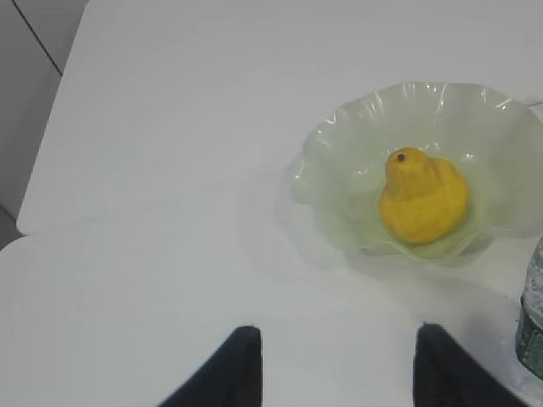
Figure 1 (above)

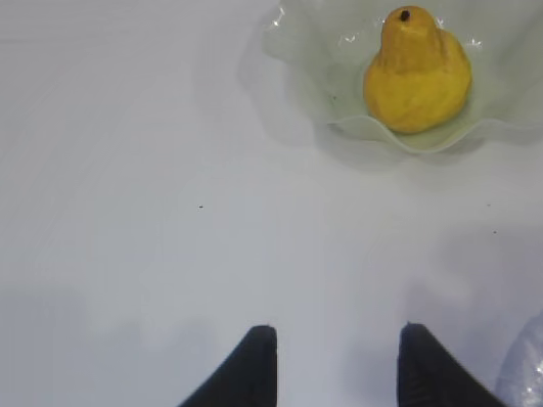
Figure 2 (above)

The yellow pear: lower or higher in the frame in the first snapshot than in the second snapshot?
lower
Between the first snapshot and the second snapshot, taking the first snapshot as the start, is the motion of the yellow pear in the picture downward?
no
